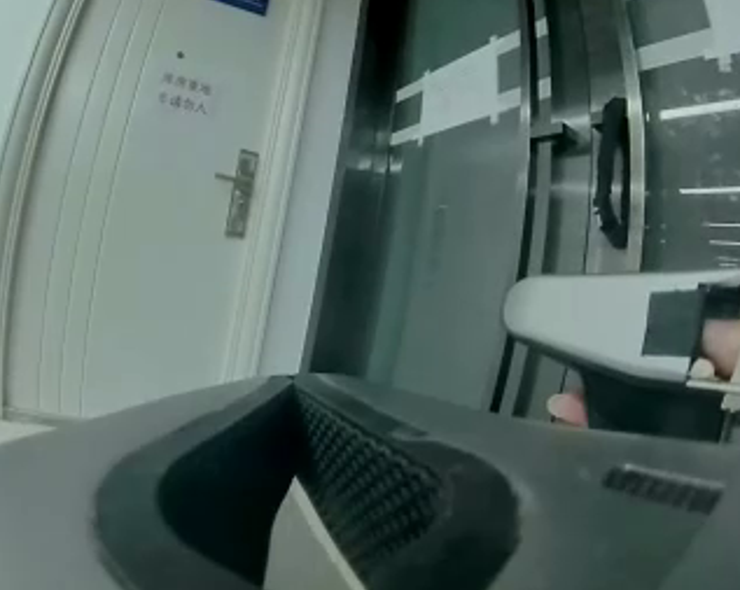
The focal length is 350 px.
Along the viewing direction, how far away is the lock plate near x=236, y=190? Answer in a sentence.
The distance from the camera to the lock plate near x=236, y=190 is 1204 millimetres.
How far off is point x=381, y=54 from the lock plate near x=236, y=190? Answer in a sentence.
Taking depth into account, the lock plate near x=236, y=190 and point x=381, y=54 are 852 millimetres apart.
How far does the camera sit from point x=337, y=346? Tell me briefly.
Looking through the camera, point x=337, y=346 is about 1438 millimetres away.
How far back from the lens is point x=260, y=418? Tell me briefly.
The photo places point x=260, y=418 at a depth of 95 millimetres.
